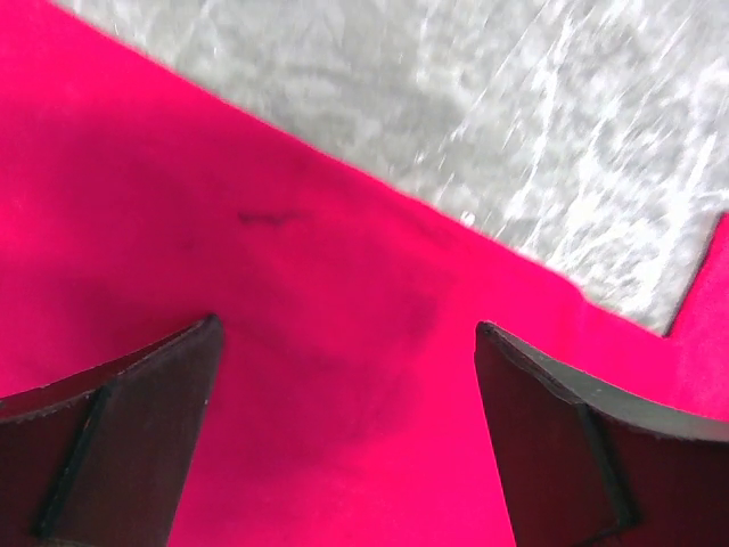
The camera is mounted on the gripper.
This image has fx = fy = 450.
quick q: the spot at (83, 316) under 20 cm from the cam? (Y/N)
Y.
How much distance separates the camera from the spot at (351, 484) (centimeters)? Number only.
19.0
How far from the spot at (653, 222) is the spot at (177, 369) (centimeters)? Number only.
25.2
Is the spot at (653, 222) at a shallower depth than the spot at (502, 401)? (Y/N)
N.
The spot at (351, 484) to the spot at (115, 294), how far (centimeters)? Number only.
12.3
